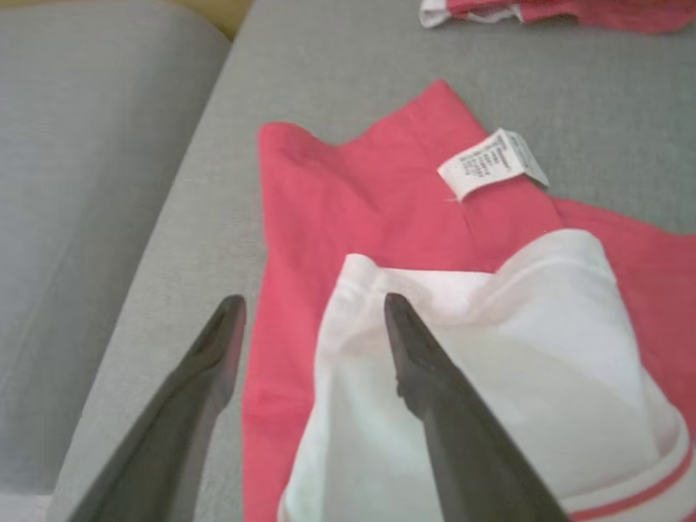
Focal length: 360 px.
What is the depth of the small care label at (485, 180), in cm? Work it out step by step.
Real size ≈ 5.0 cm
Edge pixels: (457, 198), (532, 152)
Apparent size = √((532 − 457)² + (198 − 152)²) = 88 px
Depth = focal length × real size / apparent size = 360 × 5.0 / 88 = 20.5 cm
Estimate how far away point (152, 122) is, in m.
0.374
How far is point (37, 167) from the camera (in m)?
0.354
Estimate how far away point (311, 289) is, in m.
0.199
